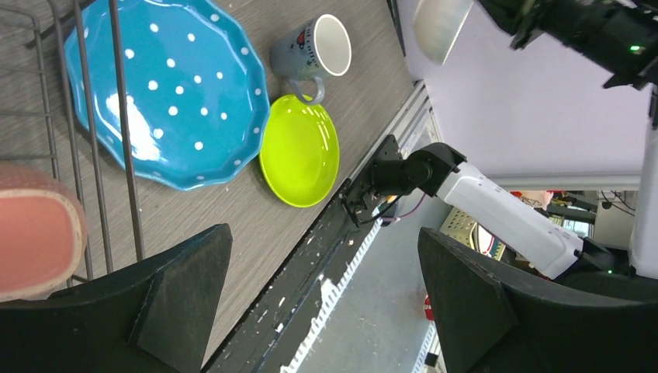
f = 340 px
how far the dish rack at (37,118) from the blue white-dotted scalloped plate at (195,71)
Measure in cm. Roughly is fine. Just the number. 14
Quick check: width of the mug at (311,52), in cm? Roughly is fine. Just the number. 9
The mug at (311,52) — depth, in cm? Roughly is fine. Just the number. 37
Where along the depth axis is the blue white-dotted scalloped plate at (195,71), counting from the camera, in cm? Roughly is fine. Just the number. 34
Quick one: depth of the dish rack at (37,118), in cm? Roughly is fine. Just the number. 25
